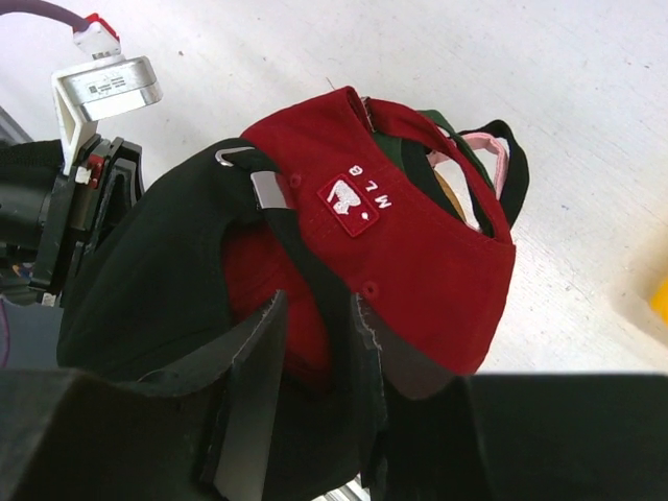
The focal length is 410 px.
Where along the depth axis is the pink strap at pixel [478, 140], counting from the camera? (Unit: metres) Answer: The camera is 0.223 m from the pink strap at pixel [478, 140].
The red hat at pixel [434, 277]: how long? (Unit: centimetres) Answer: 15.7 cm end to end.
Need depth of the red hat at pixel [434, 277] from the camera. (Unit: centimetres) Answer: It's about 18.7 cm away.
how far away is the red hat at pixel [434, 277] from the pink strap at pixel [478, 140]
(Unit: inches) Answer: Roughly 3.5 in in a straight line.
